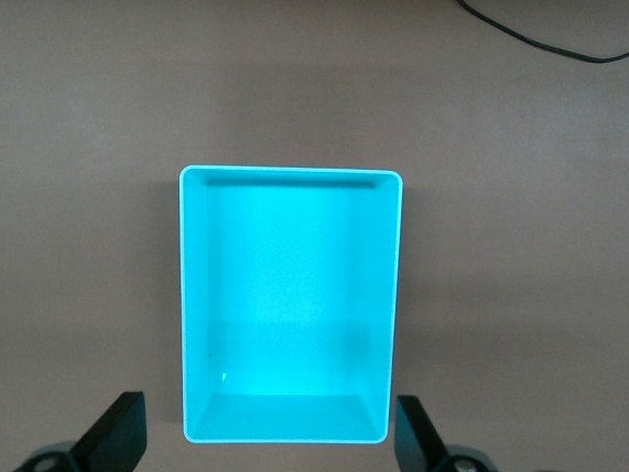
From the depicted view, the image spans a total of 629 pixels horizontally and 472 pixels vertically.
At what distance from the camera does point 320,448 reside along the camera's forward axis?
589mm

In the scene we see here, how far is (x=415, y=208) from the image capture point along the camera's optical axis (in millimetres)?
568

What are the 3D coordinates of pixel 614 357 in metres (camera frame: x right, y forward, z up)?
(0.422, 0.602, -0.172)

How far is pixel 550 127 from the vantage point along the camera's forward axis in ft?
1.87

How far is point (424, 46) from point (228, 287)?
399mm

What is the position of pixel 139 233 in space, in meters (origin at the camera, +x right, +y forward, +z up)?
(-0.230, 0.551, 0.004)

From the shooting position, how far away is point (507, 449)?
0.60 m

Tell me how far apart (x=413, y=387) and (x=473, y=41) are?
46.5cm

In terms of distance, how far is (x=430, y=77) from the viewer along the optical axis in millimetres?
555

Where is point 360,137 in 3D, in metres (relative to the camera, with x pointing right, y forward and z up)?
(0.059, 0.557, 0.127)

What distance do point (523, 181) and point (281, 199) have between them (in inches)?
12.69

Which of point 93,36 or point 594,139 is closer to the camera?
point 93,36

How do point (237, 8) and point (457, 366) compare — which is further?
point (457, 366)

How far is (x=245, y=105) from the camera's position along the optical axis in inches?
21.45

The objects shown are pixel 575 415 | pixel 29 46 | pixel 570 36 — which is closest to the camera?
pixel 29 46

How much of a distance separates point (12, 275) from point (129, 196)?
189mm

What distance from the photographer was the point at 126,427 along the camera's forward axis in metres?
0.13

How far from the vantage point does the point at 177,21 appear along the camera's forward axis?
1.744ft

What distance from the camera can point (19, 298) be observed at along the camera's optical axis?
550 mm

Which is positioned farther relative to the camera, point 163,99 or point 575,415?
point 575,415

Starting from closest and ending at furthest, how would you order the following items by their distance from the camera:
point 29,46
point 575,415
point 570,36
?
point 29,46, point 570,36, point 575,415

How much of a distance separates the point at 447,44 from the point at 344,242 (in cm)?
28.4

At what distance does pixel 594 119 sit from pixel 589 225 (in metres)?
0.14
